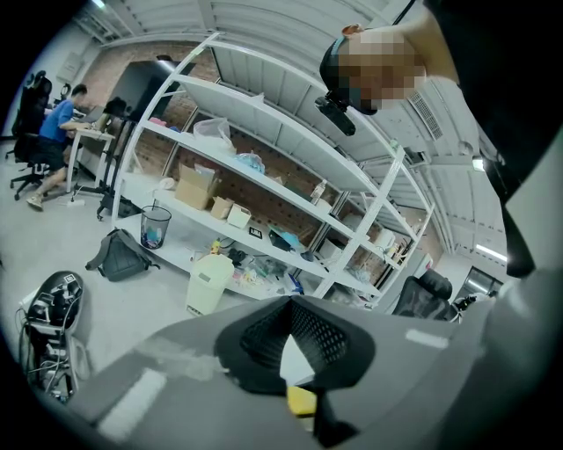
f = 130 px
shallower of the surface at 179,317 and the long white shelving rack near 264,141: the surface at 179,317
the surface at 397,280 distance from viewpoint: 64 inches
the surface at 303,142 distance to camera: 34 inches
the surface at 298,272 camera range: 62 inches
the surface at 338,281 z-depth: 43 inches
